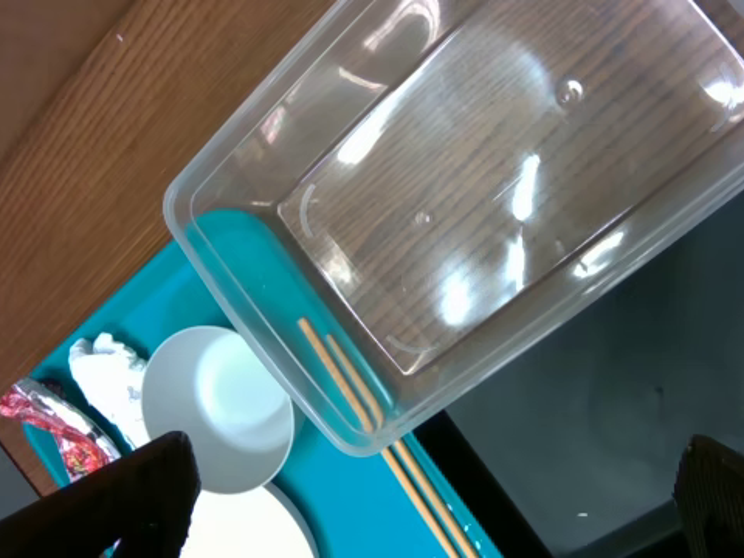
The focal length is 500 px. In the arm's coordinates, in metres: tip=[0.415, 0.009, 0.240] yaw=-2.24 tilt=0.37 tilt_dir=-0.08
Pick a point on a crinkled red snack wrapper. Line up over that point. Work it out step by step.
Crinkled red snack wrapper: at (30, 403)
Going straight down, the gripper lands at: (513, 287)
Gap right in the picture ≈ -0.372 m
Gap up in the picture ≈ -0.103 m
Picture right, in the arm's axes = (cos(yaw), sin(yaw)) = (cos(-2.24), sin(-2.24)) = (-0.620, -0.784)
Picture up, in the arm's axes = (-sin(yaw), cos(yaw)) = (0.784, -0.620)
Move = gap right × picture right + gap up × picture up = -0.372 × (-0.620, -0.784) + (-0.103) × (0.784, -0.620) = (0.150, 0.356) m
Goal = tip + move = (0.415, 0.009) + (0.150, 0.356) = (0.565, 0.365) m
Length of the move = √(0.150² + 0.356²) = 0.386 m
Already lined up (within 0.02 m)? 0.386 ≥ 0.02, so no
